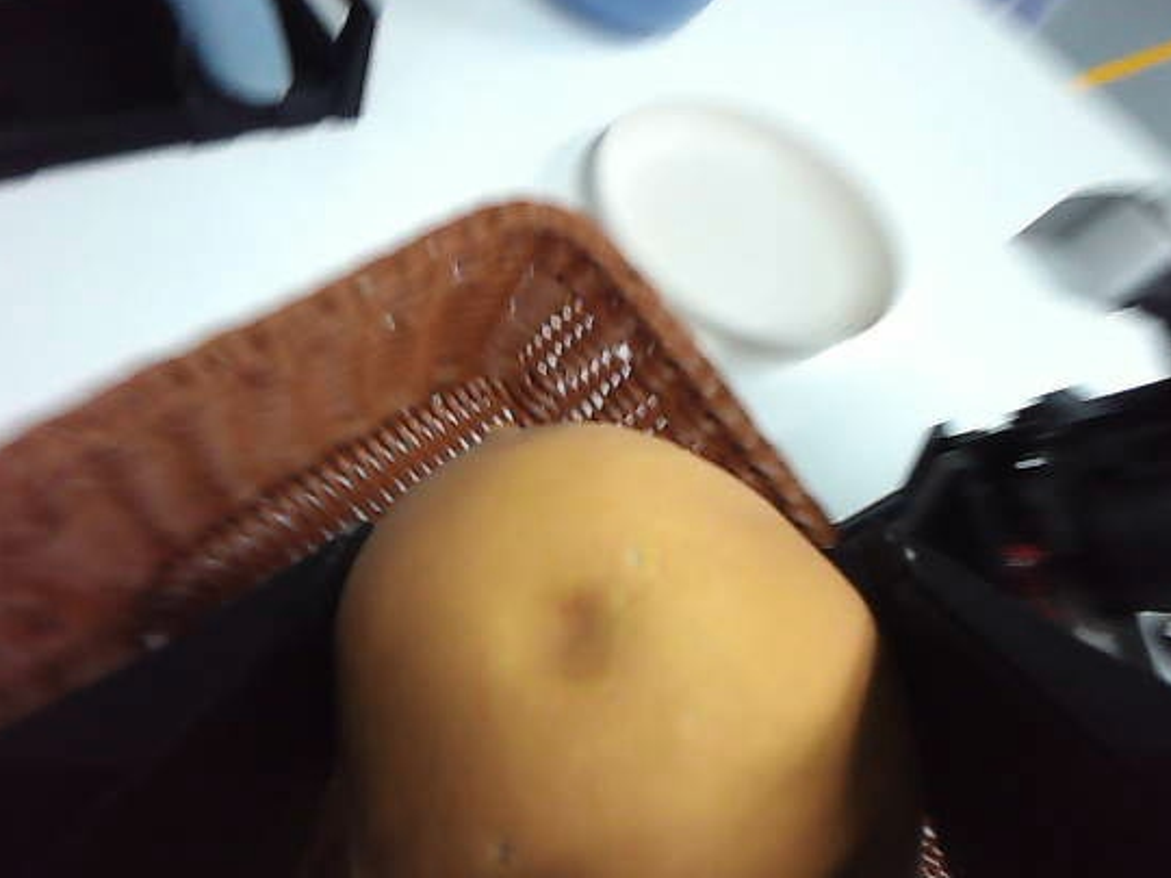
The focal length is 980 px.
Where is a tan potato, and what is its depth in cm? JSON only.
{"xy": [603, 649], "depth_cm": 8.9}
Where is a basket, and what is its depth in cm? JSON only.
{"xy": [191, 469], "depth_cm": 31.7}
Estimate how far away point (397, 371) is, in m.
0.374
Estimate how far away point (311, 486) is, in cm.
36.4
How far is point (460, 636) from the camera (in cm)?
9.1
